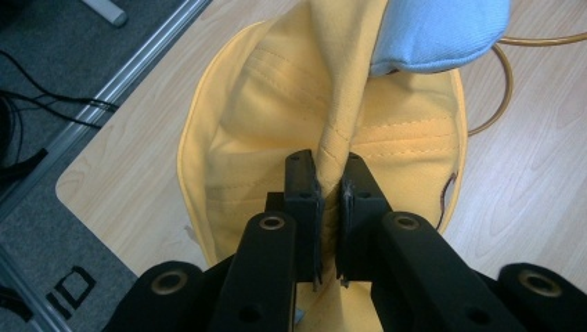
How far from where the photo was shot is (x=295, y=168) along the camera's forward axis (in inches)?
3.93

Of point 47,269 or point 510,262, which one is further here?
point 47,269

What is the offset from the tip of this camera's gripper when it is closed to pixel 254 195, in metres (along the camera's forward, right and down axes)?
(0.025, -0.028, 0.007)

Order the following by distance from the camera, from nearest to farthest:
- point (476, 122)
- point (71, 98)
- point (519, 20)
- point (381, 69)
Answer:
point (381, 69), point (476, 122), point (519, 20), point (71, 98)

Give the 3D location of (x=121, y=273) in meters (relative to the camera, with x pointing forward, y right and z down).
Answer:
(0.981, -0.563, 0.355)

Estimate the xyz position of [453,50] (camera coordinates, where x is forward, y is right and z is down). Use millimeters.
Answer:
(88, 47, -34)

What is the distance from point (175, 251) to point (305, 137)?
291 millimetres

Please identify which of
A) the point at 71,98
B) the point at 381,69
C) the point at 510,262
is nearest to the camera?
the point at 381,69

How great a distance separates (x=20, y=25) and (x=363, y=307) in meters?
1.806

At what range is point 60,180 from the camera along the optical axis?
1.322ft

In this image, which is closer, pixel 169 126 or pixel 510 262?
pixel 510 262

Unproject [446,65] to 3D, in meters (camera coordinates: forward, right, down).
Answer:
(0.090, 0.047, -0.030)

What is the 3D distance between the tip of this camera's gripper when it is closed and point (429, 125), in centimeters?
5.7

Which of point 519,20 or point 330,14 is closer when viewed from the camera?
point 330,14

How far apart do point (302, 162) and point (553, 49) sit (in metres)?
0.430

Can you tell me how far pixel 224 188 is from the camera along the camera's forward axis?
0.481 feet

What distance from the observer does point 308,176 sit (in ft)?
0.305

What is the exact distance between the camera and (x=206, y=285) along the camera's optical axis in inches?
2.45

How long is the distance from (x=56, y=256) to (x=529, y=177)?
4.314 ft

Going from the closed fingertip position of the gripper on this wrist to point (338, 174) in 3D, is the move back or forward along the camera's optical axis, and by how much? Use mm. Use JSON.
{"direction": "back", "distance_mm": 18}

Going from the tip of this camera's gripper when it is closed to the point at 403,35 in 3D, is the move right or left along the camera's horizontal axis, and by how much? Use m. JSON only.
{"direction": "right", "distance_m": 0.023}

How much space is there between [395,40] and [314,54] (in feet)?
0.152

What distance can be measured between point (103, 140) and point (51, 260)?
909 millimetres

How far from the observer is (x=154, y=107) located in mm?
411

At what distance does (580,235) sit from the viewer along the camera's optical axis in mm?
309

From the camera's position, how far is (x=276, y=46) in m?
0.148

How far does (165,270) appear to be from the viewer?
61 millimetres
